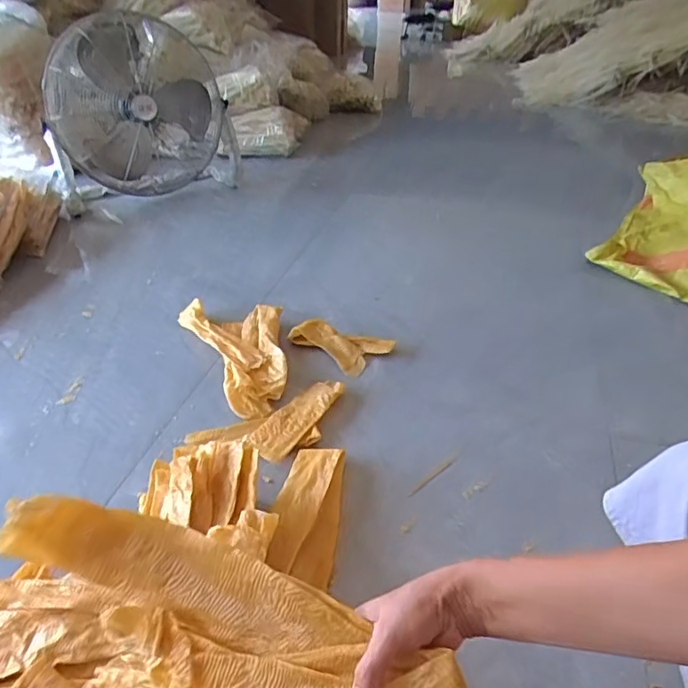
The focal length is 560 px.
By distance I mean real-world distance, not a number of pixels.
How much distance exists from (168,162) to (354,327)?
3.806 feet

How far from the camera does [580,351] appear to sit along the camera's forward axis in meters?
1.241

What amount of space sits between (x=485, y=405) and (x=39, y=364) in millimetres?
902

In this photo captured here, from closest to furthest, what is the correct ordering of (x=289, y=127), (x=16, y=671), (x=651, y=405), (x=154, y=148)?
1. (x=16, y=671)
2. (x=651, y=405)
3. (x=154, y=148)
4. (x=289, y=127)

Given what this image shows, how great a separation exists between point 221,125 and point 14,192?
2.441 feet

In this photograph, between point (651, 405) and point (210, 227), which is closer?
point (651, 405)

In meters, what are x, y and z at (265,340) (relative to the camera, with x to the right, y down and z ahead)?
(-0.160, -0.006, 1.146)

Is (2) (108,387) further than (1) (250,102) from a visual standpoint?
No

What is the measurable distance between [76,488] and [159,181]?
133.2cm

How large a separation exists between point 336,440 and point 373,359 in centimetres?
23.5

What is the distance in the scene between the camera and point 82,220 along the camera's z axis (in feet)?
5.808

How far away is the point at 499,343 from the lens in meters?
1.206

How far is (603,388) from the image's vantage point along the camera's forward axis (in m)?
1.196

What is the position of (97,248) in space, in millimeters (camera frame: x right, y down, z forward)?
(-781, -303, 1780)

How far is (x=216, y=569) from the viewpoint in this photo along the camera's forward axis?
1.479 ft

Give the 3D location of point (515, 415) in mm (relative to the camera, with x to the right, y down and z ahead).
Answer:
(318, 133, 1044)

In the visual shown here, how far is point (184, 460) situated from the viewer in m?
0.799

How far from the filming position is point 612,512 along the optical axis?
1.698 ft

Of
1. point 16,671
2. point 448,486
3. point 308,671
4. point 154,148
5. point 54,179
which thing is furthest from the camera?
point 154,148

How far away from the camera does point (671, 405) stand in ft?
3.928

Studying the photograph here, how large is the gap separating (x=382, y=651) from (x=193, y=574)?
16.9cm

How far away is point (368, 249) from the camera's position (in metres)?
1.526

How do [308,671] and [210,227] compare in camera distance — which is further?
[210,227]
